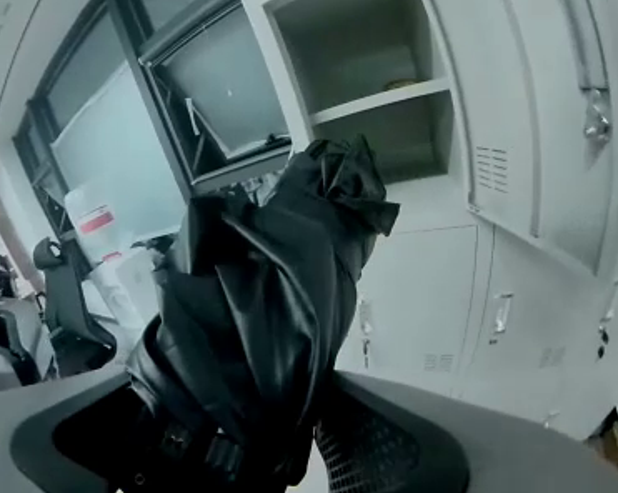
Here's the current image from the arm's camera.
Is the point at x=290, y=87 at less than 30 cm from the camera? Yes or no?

no

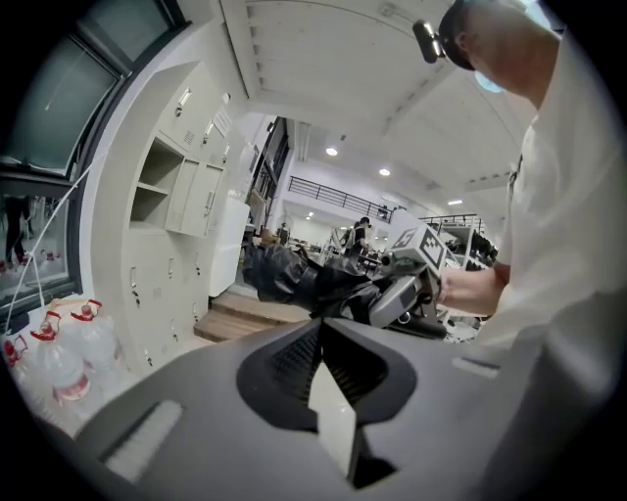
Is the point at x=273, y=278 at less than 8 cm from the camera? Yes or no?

no

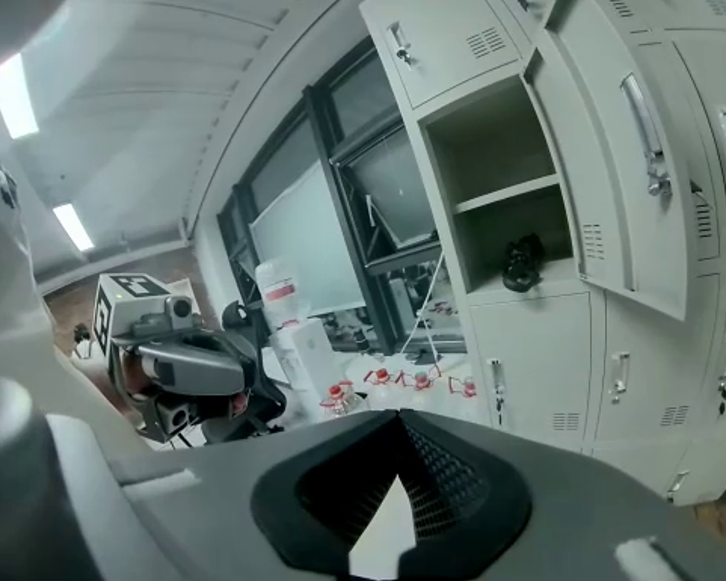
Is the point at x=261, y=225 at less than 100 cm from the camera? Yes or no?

no

